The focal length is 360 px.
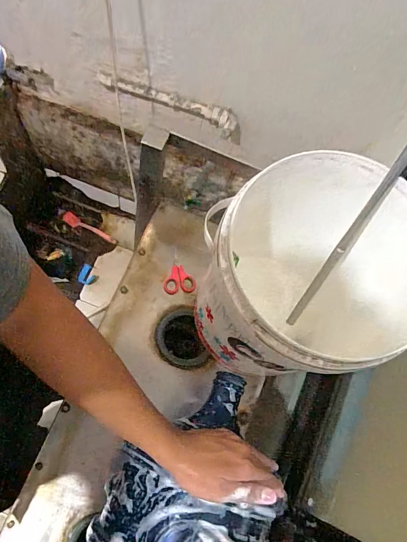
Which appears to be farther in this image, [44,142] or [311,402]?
[44,142]

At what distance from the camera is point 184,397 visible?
69.0 cm

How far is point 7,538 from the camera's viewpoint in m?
0.511

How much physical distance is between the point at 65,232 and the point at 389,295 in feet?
4.440

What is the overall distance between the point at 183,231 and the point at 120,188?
0.647 m

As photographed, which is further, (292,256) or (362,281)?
(292,256)

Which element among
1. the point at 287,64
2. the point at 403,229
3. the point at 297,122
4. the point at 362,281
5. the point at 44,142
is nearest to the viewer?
the point at 403,229

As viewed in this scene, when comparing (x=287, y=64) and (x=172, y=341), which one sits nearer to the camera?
(x=172, y=341)

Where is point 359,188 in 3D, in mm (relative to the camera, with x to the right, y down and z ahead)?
(218, -107, 610)

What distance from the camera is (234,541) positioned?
39.5cm

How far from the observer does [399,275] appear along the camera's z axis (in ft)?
2.005

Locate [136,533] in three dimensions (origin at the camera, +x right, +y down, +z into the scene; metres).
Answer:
(-0.086, 0.341, 0.396)

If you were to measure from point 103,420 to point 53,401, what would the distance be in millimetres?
271

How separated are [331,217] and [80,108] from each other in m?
0.862

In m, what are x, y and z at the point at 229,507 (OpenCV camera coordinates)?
(0.033, 0.301, 0.412)

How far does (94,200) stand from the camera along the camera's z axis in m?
1.553

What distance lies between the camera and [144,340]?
73.7 centimetres

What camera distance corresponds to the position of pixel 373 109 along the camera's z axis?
1.118m

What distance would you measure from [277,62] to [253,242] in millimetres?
437

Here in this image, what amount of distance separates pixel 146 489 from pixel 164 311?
38.9cm

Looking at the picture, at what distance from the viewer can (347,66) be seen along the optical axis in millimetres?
985

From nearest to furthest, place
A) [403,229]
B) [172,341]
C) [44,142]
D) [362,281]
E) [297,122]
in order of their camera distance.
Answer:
[403,229], [362,281], [172,341], [297,122], [44,142]

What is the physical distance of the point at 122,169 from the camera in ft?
4.352
